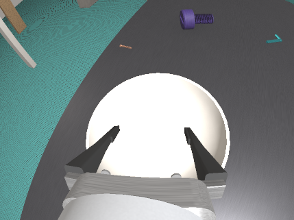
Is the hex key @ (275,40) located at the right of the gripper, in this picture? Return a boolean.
True
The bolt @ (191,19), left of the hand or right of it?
Right.
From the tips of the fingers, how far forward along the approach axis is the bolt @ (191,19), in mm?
139mm.
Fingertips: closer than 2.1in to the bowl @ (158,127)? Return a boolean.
True
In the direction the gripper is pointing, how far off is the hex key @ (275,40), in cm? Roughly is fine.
15cm.
